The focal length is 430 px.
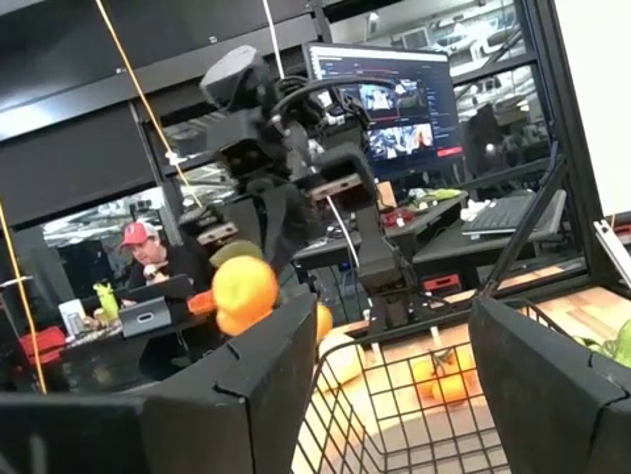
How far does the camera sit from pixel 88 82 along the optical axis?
125.64 inches

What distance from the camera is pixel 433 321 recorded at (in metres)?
0.669

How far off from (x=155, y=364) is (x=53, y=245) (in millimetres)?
1578

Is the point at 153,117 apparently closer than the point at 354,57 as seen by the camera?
No

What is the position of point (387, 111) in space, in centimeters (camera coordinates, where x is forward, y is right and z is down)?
(121.0, 20.8, -36.0)

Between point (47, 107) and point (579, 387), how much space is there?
385.0 cm

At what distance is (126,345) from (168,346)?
397 millimetres

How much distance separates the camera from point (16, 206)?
3378 millimetres

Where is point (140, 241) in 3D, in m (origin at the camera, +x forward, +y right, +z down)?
(2.470, -0.967, 0.026)

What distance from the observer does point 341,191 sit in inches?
15.53

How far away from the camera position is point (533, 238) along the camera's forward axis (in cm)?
91.9

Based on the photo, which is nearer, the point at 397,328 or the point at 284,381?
the point at 284,381

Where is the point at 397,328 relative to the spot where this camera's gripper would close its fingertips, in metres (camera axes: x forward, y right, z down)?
(0.658, 0.130, 0.147)

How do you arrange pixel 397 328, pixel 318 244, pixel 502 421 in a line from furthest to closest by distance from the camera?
pixel 318 244 → pixel 397 328 → pixel 502 421

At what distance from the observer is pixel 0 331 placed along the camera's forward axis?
2.316 m

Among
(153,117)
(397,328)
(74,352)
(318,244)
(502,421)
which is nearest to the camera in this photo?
(502,421)

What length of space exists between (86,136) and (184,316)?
191.7cm

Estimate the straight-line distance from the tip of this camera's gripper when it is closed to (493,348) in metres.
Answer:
0.028

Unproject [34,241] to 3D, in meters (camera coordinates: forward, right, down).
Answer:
(3.460, -2.134, 0.036)

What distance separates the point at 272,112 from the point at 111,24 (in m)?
3.318

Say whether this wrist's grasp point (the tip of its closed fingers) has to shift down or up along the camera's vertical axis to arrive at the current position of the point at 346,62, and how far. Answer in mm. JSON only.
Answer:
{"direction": "up", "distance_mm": 471}

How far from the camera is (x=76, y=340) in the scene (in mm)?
2251

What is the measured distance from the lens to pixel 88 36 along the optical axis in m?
3.160

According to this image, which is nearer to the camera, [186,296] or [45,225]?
[186,296]

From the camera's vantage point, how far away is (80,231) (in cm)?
341.3

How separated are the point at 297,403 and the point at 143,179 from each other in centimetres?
343.5

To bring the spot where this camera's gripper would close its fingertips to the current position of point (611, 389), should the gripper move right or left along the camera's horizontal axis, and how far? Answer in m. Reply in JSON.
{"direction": "right", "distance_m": 0.022}
